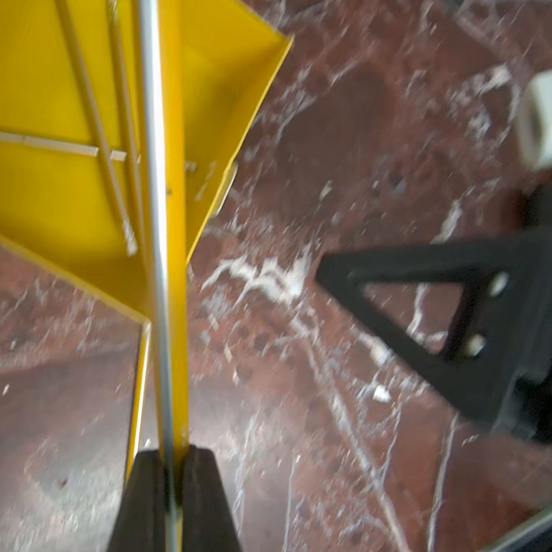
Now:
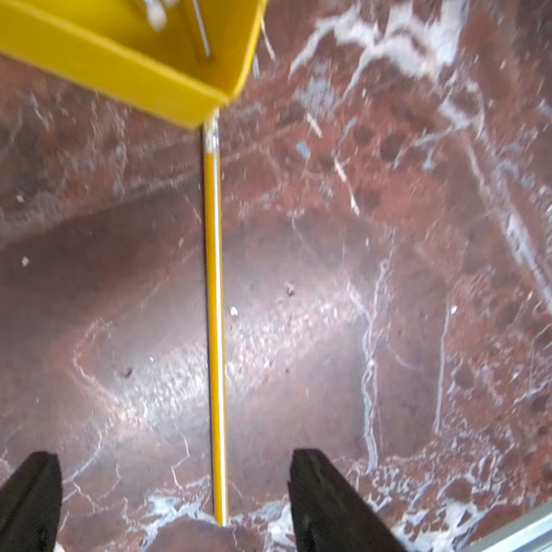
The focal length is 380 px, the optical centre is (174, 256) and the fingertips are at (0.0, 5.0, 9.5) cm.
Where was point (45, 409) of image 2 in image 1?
out of view
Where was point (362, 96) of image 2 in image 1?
[245, 308]
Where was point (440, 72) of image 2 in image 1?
[292, 300]
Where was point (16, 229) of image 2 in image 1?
[4, 365]
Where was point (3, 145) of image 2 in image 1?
[9, 308]
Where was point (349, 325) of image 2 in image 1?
[226, 462]
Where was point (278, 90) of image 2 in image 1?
[193, 297]
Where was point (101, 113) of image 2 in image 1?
[79, 297]
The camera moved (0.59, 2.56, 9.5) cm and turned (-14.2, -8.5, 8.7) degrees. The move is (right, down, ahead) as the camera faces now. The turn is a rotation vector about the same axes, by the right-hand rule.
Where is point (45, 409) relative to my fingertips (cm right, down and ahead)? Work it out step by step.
Match in image 1: out of view, so can't triangulate
Estimated depth ≈ 17.6 cm
Right of the camera ≈ -6.0 cm
Down from the camera ≈ 6.7 cm
From the fingertips = (right, down, depth) − fingertips = (-6.0, 6.7, 17.6) − (0.0, 5.0, 9.5) = (-6.0, 1.7, 8.1) cm
Would the fingertips close on that exact spot? no
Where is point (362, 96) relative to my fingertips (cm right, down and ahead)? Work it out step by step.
Match in image 1: (245, 308)
Lens distortion: small, but non-square pixels can throw off triangulation
Estimated depth ≈ 17.7 cm
Right of the camera ≈ 8.8 cm
Down from the camera ≈ -7.0 cm
From the fingertips = (right, down, depth) − fingertips = (8.8, -7.0, 17.7) − (0.0, 5.0, 9.5) = (8.8, -12.0, 8.2) cm
Would the fingertips close on that exact spot? no
